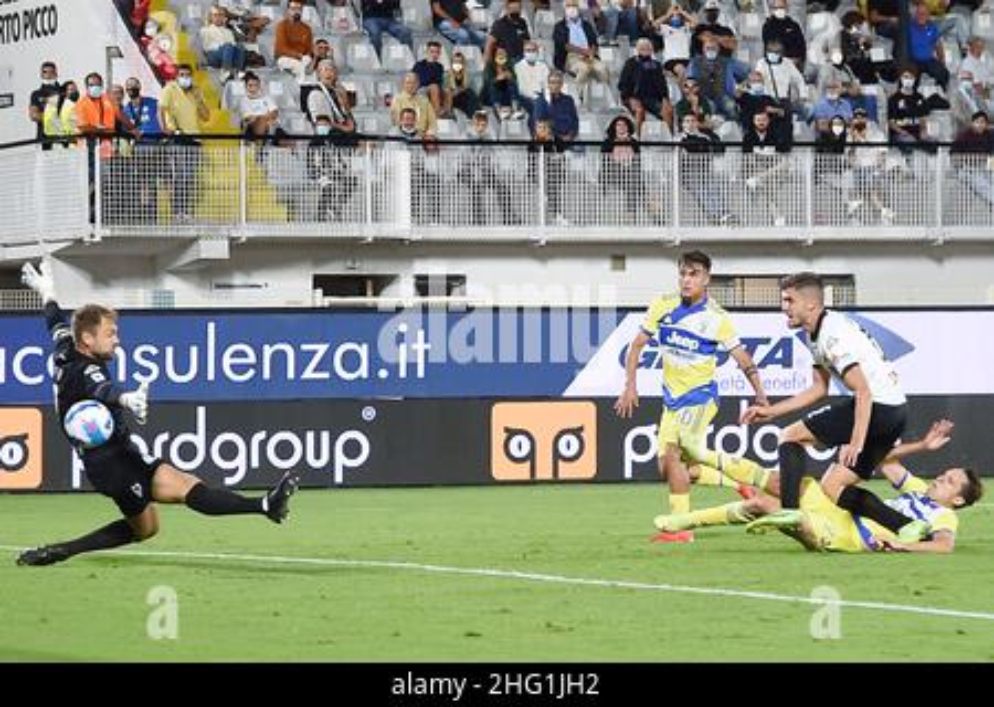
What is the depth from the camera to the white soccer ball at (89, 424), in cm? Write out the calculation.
Opposite edges: (63, 424), (115, 424)
Physical size parallel to the image plane ≈ 31.5 cm
Apparent size = 115 - 63 = 52 px
Focal length ≈ 2800 px
Distance from the camera = focal length × physical size / apparent size = 2800 × 31.5 / 52 = 1696.2 cm
